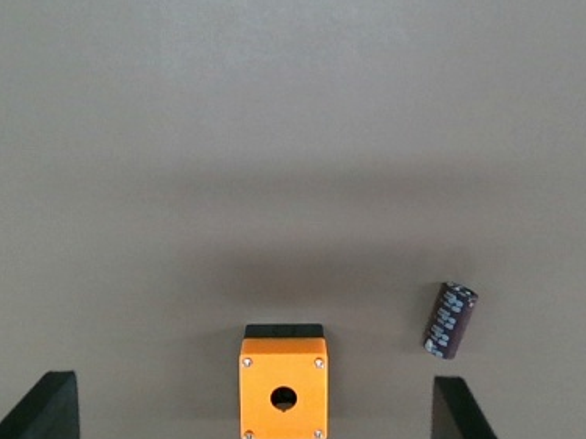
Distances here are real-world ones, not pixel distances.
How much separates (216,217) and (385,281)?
0.161 meters

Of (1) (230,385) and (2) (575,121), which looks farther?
(1) (230,385)

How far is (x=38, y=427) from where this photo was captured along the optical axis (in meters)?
0.131

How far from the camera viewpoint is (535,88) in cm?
50.6

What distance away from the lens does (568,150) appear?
0.519m

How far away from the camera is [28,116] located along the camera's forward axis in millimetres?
511

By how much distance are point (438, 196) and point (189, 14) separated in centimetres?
26.3

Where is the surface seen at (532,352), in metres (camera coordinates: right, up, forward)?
(0.221, -0.122, 0.565)

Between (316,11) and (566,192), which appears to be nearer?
(316,11)

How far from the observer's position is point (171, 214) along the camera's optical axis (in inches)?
20.98

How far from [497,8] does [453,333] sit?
0.281m

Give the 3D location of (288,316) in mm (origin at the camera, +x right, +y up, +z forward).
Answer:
(-4, -87, 556)

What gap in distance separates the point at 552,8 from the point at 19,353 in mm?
560

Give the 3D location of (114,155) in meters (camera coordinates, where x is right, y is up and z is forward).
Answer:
(-0.153, 0.056, 0.520)

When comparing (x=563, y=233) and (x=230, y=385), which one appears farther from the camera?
(x=230, y=385)

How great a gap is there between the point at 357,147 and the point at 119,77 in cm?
21.0

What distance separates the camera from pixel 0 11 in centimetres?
49.0

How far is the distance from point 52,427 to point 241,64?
1.320 feet

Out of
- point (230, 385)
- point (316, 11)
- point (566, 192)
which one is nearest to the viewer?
point (316, 11)

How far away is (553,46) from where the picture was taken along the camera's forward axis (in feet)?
1.630

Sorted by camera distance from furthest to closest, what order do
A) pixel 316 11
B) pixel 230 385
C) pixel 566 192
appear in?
pixel 230 385 > pixel 566 192 > pixel 316 11

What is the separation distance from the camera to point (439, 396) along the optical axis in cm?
14.3

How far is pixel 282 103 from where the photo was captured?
50.9 cm
